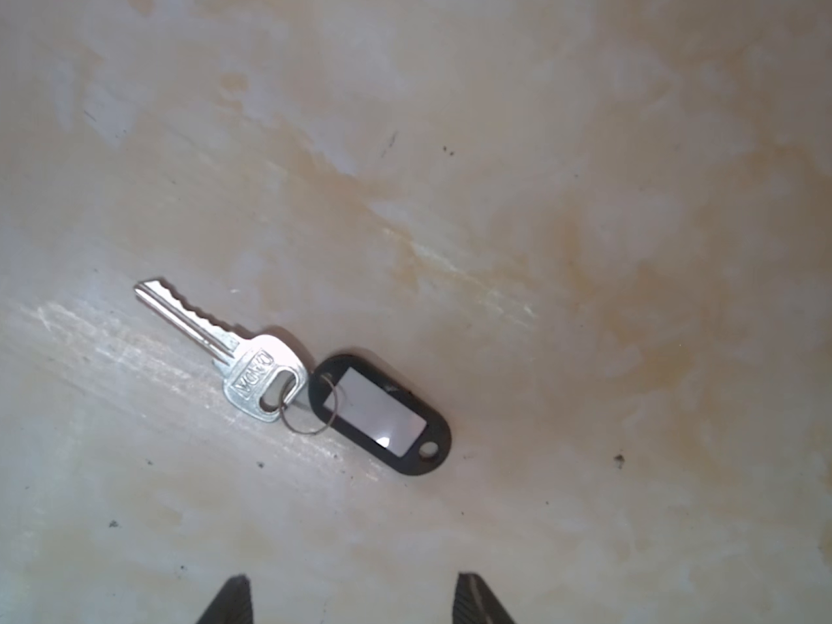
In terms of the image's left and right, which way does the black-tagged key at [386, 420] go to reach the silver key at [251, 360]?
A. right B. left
B

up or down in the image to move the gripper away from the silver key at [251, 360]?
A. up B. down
B

